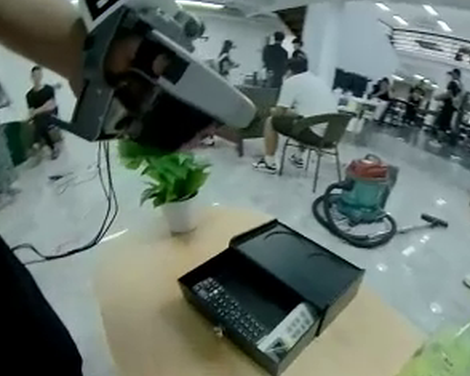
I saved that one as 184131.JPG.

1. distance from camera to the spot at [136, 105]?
The distance between the camera and the spot at [136, 105] comes out to 214 mm.
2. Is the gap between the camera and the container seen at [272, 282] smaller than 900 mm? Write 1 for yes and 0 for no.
1
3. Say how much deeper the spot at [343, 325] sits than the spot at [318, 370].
Behind the spot at [318, 370], at a greater camera distance, sits the spot at [343, 325], by 74 mm.
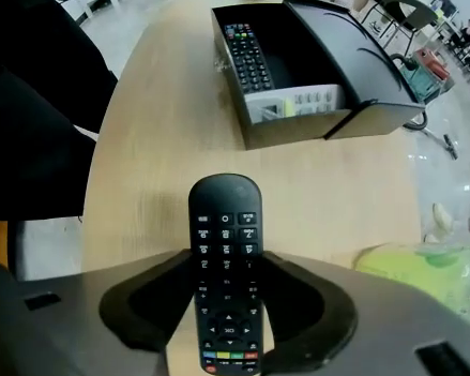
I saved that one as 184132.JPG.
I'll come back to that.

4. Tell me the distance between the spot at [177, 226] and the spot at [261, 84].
The 3D distance between the spot at [177, 226] and the spot at [261, 84] comes to 199 mm.
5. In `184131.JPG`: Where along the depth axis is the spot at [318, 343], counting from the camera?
Measured from the camera, the spot at [318, 343] is 330 mm away.
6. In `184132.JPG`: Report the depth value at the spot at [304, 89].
Along the camera's viewing axis, the spot at [304, 89] is 151 mm out.
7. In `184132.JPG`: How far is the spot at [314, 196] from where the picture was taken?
The depth of the spot at [314, 196] is 184 mm.
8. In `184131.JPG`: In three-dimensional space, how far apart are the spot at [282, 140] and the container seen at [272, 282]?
The container seen at [272, 282] lies at a distance from the spot at [282, 140] of about 2211 mm.
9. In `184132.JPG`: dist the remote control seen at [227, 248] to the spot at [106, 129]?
The distance from the remote control seen at [227, 248] to the spot at [106, 129] is 233 mm.
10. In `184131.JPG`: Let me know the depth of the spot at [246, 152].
The depth of the spot at [246, 152] is 3104 mm.
